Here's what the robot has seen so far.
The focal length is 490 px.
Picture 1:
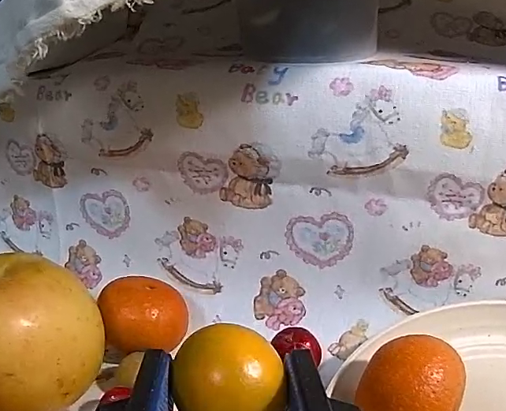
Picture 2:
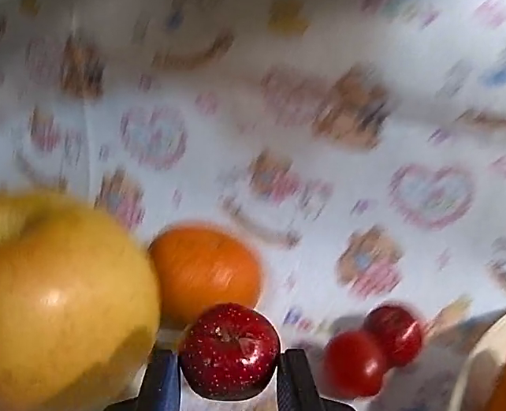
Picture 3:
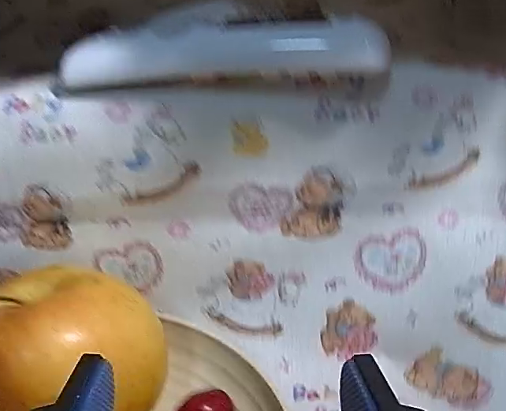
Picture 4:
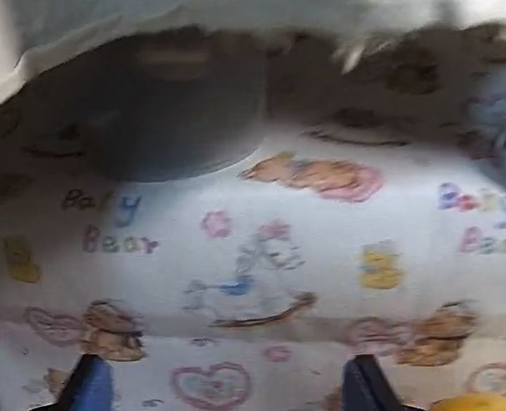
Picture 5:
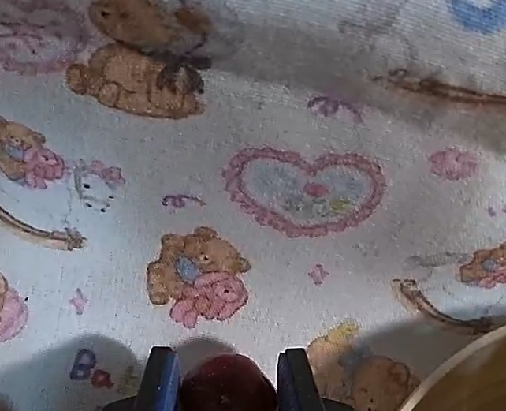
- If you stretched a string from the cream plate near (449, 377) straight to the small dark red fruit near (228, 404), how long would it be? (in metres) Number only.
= 0.060
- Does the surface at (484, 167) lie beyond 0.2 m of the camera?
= no
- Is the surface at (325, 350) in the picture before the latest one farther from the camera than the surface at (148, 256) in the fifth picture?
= yes
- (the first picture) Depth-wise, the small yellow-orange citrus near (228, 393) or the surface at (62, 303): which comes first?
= small yellow-orange citrus near (228, 393)
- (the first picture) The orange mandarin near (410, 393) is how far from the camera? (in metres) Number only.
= 0.161
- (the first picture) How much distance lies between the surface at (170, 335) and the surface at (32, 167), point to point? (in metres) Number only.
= 0.146
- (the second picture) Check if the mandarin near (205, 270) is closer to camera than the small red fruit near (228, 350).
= no
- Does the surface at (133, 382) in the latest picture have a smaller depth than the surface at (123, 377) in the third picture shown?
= yes
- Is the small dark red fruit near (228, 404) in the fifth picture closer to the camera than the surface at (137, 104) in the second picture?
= yes
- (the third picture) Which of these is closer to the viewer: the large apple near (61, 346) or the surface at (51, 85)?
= large apple near (61, 346)
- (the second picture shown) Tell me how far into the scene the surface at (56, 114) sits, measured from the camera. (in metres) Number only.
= 0.239
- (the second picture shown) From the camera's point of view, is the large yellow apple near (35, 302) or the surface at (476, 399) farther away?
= surface at (476, 399)
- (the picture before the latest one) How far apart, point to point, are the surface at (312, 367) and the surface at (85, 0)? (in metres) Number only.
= 0.153
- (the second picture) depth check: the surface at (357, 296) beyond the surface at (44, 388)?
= yes
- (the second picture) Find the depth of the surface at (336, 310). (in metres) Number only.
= 0.211
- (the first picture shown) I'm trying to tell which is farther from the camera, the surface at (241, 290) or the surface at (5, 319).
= surface at (241, 290)
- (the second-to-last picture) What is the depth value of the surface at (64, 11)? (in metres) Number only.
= 0.105
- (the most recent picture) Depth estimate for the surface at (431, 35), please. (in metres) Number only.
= 0.071
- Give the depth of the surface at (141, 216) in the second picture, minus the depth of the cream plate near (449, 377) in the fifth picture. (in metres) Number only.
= 0.127
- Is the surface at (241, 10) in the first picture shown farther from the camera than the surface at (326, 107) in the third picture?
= yes
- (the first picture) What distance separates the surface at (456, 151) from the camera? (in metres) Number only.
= 0.211
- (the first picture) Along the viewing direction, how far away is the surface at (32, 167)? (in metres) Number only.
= 0.288
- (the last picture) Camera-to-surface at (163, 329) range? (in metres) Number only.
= 0.138
